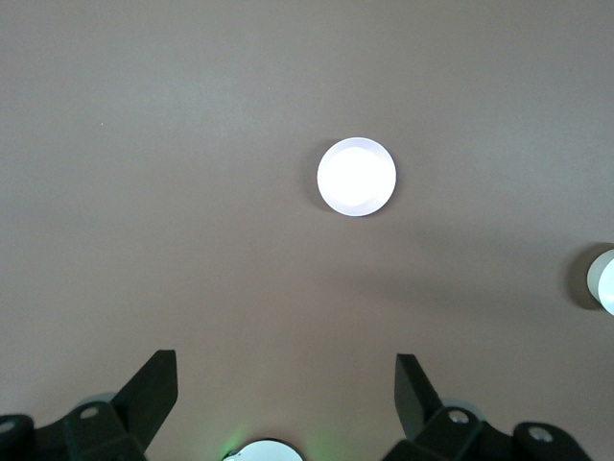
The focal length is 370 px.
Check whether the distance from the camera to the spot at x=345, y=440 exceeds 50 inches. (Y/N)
N.
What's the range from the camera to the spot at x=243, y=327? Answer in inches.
26.3
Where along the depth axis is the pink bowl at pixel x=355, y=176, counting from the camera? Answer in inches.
23.8
